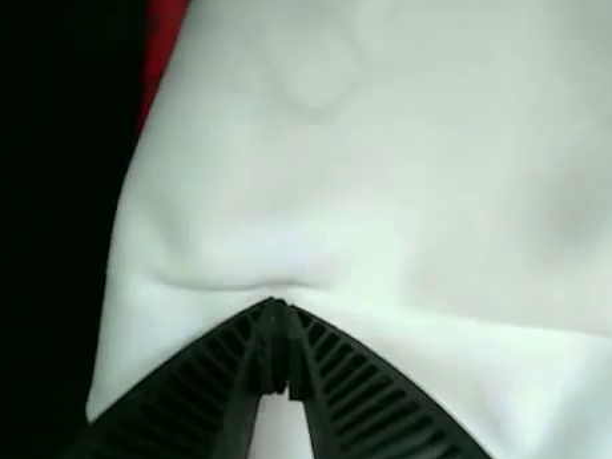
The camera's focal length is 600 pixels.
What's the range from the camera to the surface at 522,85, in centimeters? Approximately 16.7 centimeters.
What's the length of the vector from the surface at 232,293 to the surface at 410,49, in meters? Estimated: 0.082 meters.
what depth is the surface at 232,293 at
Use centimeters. Its depth is about 14.6 centimeters.
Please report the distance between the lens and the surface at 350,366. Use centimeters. 10.4 centimeters from the camera.
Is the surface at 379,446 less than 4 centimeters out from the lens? No.
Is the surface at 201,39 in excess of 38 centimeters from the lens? No.
